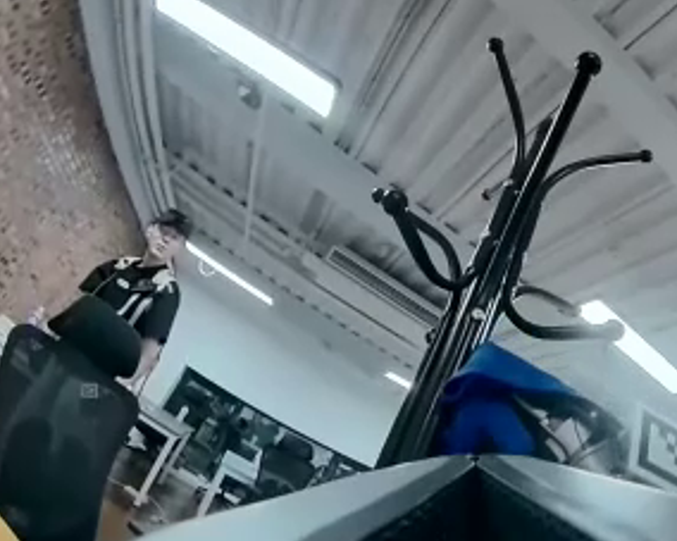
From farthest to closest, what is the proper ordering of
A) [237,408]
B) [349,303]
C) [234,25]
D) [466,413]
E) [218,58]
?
1. [237,408]
2. [349,303]
3. [218,58]
4. [234,25]
5. [466,413]

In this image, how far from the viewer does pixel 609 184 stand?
5.271 ft

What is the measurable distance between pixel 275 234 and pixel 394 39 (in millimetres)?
2316

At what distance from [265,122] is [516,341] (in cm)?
314.5

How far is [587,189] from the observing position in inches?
67.64

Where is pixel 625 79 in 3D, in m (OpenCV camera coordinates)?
(1.076, -0.805, 1.024)

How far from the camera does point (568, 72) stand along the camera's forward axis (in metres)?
1.342

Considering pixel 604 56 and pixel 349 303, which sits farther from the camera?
pixel 349 303

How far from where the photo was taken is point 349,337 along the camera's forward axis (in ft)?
18.182

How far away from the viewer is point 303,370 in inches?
212.30

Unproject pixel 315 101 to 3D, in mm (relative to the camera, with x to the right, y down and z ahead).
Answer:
(-134, -766, 1621)

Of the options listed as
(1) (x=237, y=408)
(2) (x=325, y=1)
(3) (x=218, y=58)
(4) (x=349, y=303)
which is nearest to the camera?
(2) (x=325, y=1)

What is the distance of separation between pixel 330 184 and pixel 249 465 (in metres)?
2.727

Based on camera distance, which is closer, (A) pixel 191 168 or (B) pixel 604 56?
(B) pixel 604 56

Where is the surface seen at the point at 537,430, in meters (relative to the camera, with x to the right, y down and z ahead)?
(0.138, 0.120, 0.220)

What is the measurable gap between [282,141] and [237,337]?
3538 mm

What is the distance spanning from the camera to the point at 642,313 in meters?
2.106

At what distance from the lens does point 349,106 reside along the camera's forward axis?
2.340 m

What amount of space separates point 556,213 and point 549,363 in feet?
7.437

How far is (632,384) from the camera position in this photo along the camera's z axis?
2.578 meters

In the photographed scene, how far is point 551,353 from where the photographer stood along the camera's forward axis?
10.692 ft

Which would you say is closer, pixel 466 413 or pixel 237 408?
pixel 466 413

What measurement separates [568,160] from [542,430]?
6.480 feet
